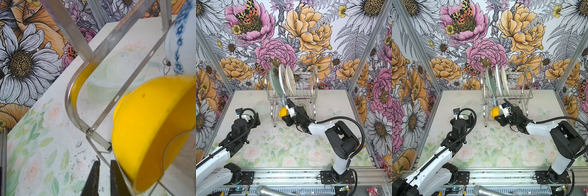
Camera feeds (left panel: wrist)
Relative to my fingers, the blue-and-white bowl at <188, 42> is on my right.
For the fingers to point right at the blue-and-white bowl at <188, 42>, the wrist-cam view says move up.
